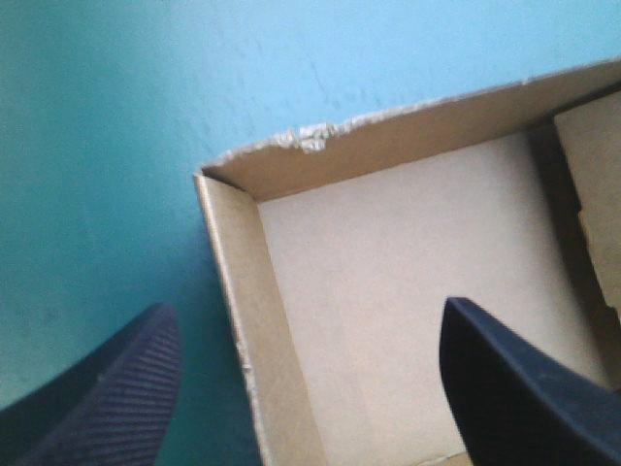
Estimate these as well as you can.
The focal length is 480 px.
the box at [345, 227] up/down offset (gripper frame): 4.0 centimetres down
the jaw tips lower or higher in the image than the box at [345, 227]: lower
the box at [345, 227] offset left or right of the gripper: 2.3 centimetres to the right
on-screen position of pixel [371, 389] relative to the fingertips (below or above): below
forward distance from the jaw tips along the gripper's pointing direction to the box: 16.4 centimetres
